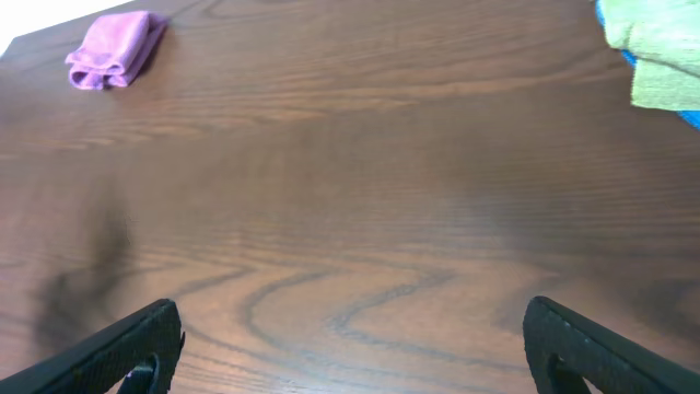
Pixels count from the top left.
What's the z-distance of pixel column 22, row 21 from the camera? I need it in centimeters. 81.9 centimeters
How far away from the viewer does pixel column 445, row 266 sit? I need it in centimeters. 29.7 centimeters
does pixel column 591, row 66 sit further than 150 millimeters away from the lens yes
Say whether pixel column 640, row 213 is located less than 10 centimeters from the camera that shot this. no
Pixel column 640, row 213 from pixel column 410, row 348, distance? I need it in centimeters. 20.3 centimeters
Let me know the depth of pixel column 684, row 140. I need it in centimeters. 27.5 centimeters
